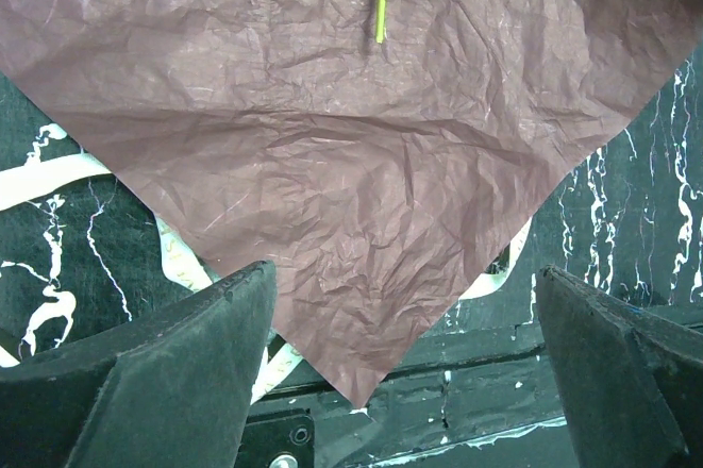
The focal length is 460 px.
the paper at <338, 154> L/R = Left
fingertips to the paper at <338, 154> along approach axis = 16 cm
